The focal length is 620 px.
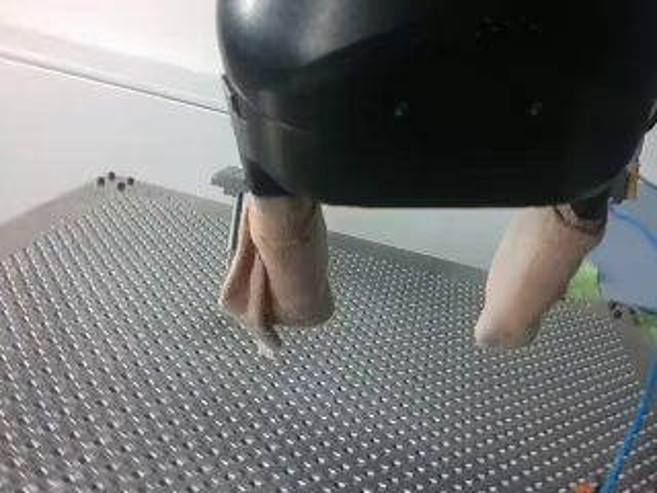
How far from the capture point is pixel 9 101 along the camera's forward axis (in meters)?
1.47

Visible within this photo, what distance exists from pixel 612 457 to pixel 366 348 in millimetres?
262

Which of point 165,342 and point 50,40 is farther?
point 50,40

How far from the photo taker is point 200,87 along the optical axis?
1430 millimetres

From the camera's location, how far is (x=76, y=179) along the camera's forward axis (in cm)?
150.8

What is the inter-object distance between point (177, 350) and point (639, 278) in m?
0.72

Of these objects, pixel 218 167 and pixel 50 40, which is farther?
pixel 50 40

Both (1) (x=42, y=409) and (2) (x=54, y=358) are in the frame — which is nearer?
(1) (x=42, y=409)

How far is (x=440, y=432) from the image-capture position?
554 millimetres

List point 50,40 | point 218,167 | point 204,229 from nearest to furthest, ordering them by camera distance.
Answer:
1. point 204,229
2. point 218,167
3. point 50,40

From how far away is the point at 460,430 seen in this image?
1.840 feet

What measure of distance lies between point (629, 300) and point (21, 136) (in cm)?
133.2

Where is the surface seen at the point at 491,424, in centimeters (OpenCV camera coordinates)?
(15.4, 16.8, 57.7)

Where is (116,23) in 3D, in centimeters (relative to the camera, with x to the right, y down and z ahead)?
(-47.9, -50.5, 148.0)

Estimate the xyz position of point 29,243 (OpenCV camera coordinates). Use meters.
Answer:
(-0.339, -0.003, 0.743)

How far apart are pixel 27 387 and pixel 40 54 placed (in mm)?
1108

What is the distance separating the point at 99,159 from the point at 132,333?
0.96 metres

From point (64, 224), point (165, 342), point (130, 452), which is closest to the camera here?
point (130, 452)

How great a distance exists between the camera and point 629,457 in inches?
22.35

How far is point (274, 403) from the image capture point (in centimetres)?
55.3

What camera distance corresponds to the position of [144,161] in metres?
1.45

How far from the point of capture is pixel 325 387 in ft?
1.92

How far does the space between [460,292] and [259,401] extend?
373mm
